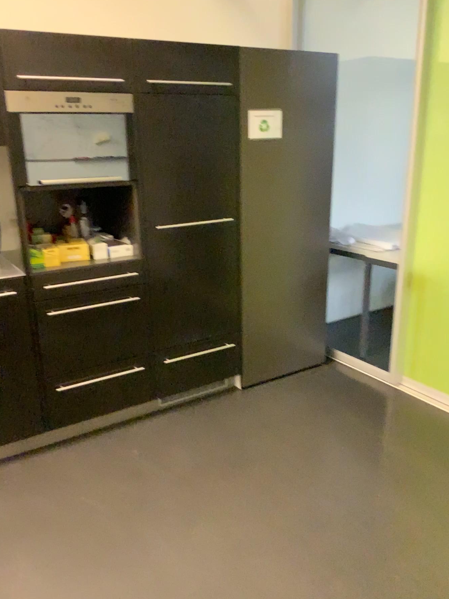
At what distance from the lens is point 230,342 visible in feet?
10.2

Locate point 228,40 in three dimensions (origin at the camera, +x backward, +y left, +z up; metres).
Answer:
(-3.28, -0.02, 1.59)

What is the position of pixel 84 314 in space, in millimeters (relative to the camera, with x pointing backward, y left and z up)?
(-2555, 671, -73)

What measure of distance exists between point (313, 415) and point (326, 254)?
3.71 ft

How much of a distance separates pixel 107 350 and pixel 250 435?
0.85 metres

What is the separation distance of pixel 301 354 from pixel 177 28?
2113 millimetres

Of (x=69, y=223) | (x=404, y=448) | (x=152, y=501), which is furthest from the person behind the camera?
(x=69, y=223)

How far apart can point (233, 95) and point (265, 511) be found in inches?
77.6

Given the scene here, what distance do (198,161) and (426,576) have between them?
2032 mm

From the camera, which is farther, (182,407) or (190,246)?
(182,407)

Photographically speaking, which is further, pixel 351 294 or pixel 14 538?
pixel 351 294

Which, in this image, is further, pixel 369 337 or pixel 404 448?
pixel 369 337

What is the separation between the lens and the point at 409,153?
9.41 feet

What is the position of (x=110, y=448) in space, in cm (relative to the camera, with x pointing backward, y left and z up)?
(-264, 57, -74)

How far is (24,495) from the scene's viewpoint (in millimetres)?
2270

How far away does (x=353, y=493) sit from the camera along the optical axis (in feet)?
7.46

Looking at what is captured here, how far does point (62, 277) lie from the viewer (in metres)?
2.46

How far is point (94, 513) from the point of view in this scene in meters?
2.17

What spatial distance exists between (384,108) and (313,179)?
4.68 ft

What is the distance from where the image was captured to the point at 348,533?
2.04 m

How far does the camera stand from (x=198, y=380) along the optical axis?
305 centimetres

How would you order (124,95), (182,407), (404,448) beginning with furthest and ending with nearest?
(182,407) → (404,448) → (124,95)

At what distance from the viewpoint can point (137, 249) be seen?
104 inches
